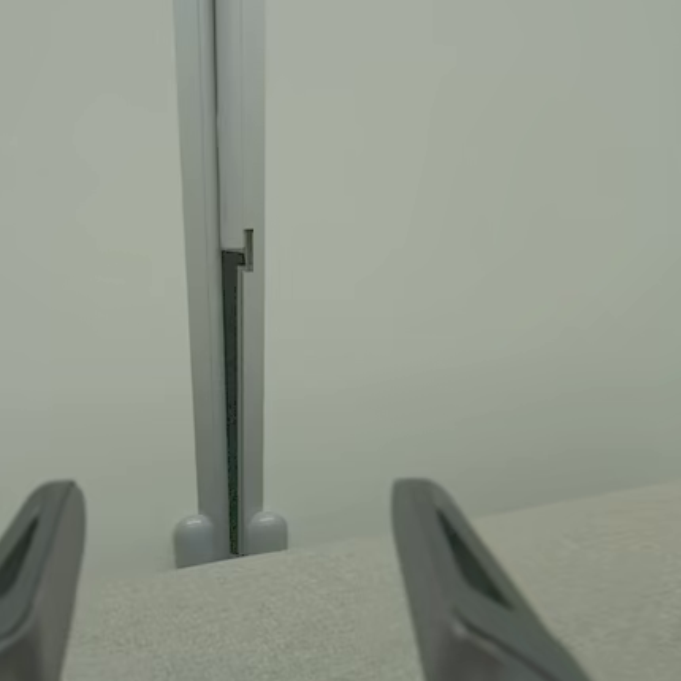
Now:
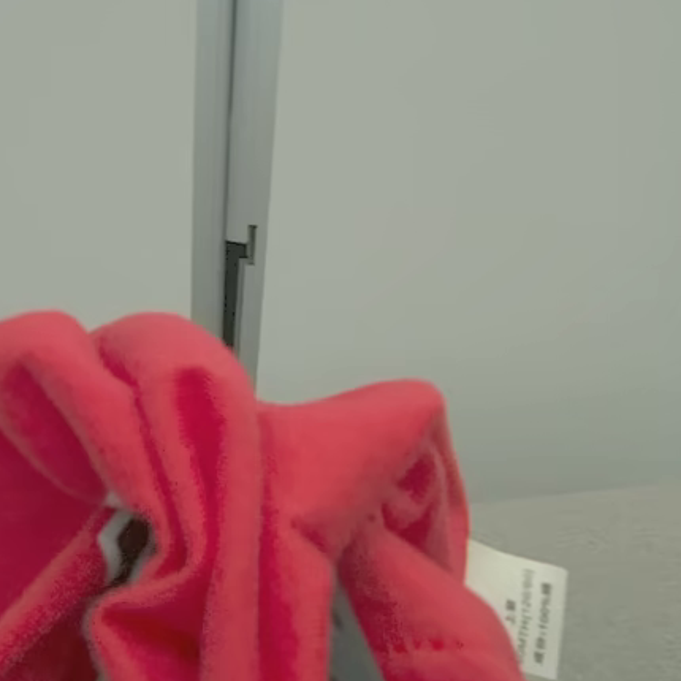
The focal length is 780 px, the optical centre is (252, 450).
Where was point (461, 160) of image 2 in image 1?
[464, 146]
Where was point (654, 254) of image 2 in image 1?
[676, 232]
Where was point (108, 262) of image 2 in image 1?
[97, 278]
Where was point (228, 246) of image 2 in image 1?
[224, 254]
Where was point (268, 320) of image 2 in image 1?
[270, 331]
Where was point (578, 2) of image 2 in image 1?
out of view
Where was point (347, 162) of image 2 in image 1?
[343, 155]
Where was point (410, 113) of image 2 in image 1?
[407, 99]
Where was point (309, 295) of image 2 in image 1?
[312, 299]
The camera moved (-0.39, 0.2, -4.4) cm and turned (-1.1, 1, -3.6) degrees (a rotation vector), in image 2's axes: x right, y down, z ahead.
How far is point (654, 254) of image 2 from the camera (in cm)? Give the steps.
Same point in image 1: (676, 232)
Lens distortion: small
Corrected for the turn = (676, 232) rotated by (1.1, -1, 3.6) degrees = (674, 245)
Shift in x = 674 − 654 = 20 px
Pixels from centre = 674 − 252 = 422 px
Depth = (focal length × move right − pixels from centre × move ahead) / shift = (780 × (-0.39) − 422 × (-4.4)) / 20 = (-304.2 − (-1856.8)) / 20 = 1552.6 / 20 = 77.6 cm
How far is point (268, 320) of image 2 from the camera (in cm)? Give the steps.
Same point in image 1: (270, 331)
Lens distortion: small
Corrected for the turn = (270, 331) rotated by (1.1, -1, 3.6) degrees = (264, 317)
Shift in x = 264 − 268 = -4 px, too small to triangulate
Estimated depth ≈ 71.9 cm
